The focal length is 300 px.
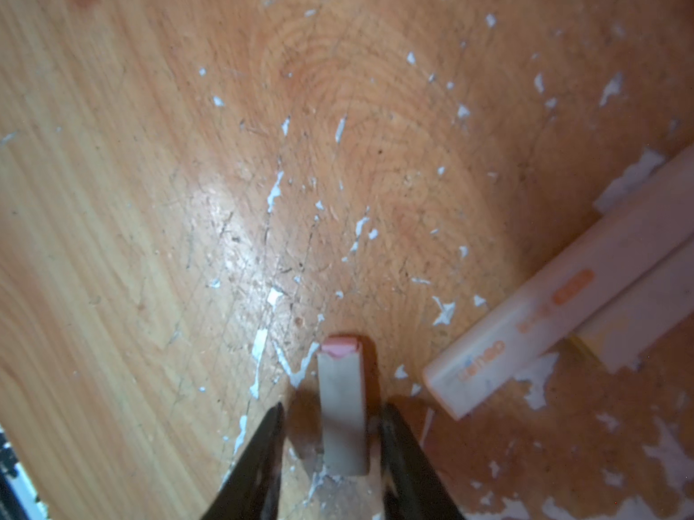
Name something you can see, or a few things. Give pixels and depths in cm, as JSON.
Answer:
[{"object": "grey cap", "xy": [342, 404], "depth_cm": 9.2}]

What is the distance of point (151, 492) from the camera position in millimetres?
112

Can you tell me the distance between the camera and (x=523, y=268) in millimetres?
91

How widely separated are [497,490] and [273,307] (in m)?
0.090

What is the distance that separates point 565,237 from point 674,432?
62 mm

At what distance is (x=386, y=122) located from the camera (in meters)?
0.088

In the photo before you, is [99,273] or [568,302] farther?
[99,273]

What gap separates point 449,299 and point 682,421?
72mm

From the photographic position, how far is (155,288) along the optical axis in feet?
0.333

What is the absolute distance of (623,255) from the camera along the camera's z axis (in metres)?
0.080

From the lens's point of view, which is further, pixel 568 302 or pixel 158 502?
pixel 158 502

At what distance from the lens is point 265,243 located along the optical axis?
0.315 feet

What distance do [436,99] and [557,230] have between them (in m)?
0.049

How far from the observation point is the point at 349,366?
3.54 inches

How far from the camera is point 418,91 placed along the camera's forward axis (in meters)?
0.087

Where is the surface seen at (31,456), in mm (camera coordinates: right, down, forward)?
(-125, 73, 115)

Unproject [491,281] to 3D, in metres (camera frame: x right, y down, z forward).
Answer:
(0.043, 0.006, 0.092)
